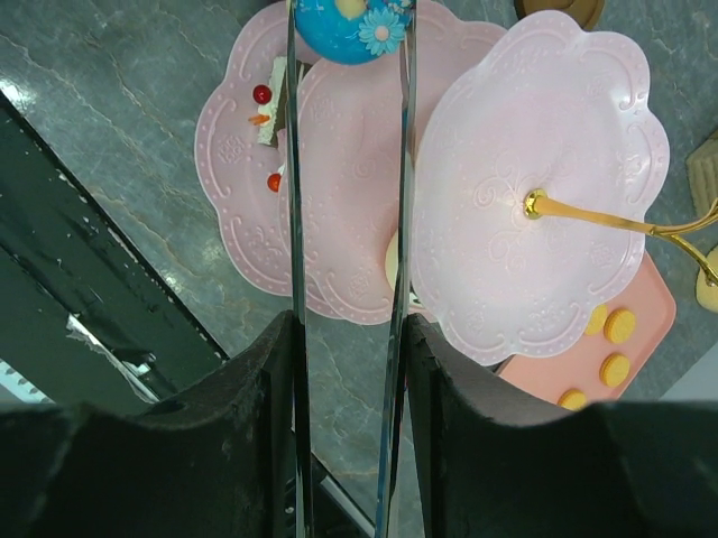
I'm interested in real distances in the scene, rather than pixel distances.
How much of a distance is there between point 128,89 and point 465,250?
0.860 ft

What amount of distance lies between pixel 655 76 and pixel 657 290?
0.28 meters

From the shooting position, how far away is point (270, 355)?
0.10 m

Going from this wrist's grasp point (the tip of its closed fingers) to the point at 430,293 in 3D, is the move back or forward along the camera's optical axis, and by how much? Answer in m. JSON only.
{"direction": "forward", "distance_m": 0.039}

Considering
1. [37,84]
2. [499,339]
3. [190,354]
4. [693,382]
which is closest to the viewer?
[499,339]

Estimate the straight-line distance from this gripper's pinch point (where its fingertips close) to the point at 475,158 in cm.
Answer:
8.7

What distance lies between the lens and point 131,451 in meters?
0.04

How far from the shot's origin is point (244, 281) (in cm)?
37.1

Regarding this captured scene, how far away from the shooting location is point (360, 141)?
10.48 inches

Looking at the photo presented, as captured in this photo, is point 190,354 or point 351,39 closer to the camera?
point 351,39

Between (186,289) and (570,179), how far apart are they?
28.5 cm

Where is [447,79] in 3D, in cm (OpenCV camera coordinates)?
(5.6, -11.9, 27.0)

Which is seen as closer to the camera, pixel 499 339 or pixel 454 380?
pixel 454 380

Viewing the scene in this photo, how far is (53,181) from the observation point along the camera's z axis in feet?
0.98

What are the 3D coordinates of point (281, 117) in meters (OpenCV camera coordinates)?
(-0.055, -0.111, 0.318)

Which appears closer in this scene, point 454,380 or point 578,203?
point 454,380

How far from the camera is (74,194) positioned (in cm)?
30.5

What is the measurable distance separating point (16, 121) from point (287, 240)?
0.20 meters

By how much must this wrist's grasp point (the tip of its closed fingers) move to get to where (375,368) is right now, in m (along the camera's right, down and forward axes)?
(0.021, 0.082, 0.298)

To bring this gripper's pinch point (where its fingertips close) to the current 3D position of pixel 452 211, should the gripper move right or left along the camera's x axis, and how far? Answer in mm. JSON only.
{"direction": "right", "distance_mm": 42}

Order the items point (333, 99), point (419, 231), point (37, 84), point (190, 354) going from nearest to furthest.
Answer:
point (419, 231), point (333, 99), point (37, 84), point (190, 354)

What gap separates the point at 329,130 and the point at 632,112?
0.503ft

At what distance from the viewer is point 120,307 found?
334mm

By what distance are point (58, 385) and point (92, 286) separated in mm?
80

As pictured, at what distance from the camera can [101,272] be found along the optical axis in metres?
0.32

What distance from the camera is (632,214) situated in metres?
0.23

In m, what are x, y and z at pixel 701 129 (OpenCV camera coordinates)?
(0.447, -0.183, 0.564)
